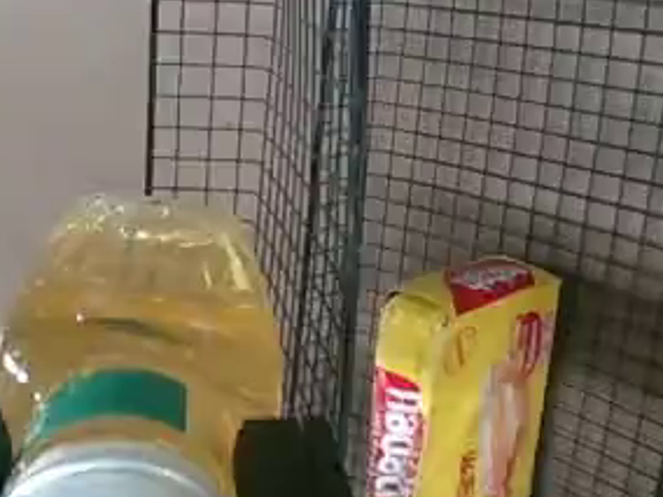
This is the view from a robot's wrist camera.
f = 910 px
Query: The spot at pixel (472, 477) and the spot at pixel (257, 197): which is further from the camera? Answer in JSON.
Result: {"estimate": "spot at pixel (257, 197)"}
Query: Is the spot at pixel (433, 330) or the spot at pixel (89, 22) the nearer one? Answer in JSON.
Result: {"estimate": "spot at pixel (433, 330)"}
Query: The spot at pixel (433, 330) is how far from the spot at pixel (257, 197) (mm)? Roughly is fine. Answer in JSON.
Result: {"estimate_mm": 196}
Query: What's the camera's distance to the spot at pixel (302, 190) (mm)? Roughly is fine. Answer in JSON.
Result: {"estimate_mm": 520}
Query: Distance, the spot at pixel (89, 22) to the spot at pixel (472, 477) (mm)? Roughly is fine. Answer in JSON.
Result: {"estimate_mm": 389}
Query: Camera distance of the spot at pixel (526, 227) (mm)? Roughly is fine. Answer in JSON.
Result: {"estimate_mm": 449}
